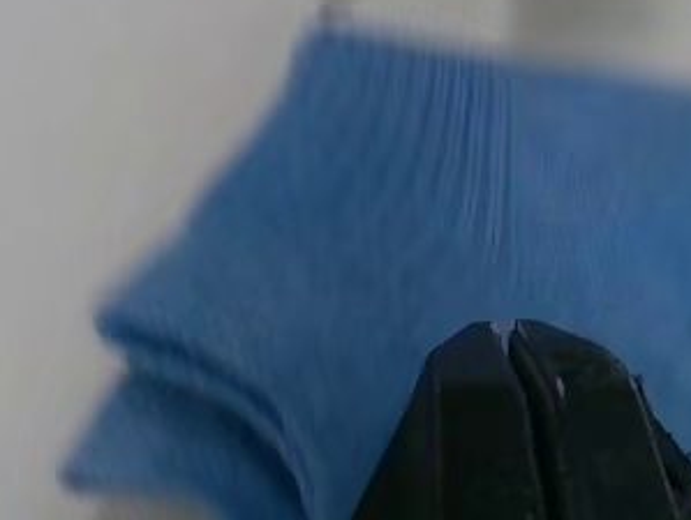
1. Distance of the spot at [597, 223] from the lens? In cm, please. No need to be exact. Reply in plain English.
Maybe 13 cm.
2. What is the distance between the camera and the spot at [417, 158]? In cm, please. No need to be exact. Reply in plain English.
Roughly 13 cm.
3. Tell me the distance from the viewpoint to the spot at [324, 79]. In cm, please. No need to be exact. Reply in plain English.
Depth: 14 cm.
4. Estimate depth: the spot at [428, 128]. In cm, please. No need to be exact. Reply in plain English.
13 cm or so.
5. Range to the spot at [611, 414]? In cm, please. No need to be exact. Reply in plain English.
About 7 cm.
6. depth from camera for the spot at [259, 234]
In cm, please. No need to be exact. Reply in plain English.
Its depth is about 12 cm.
7. From this vantage point, how far off is the spot at [451, 181]? In cm, please. No need to be exact. Reply in plain English.
About 13 cm from the camera.
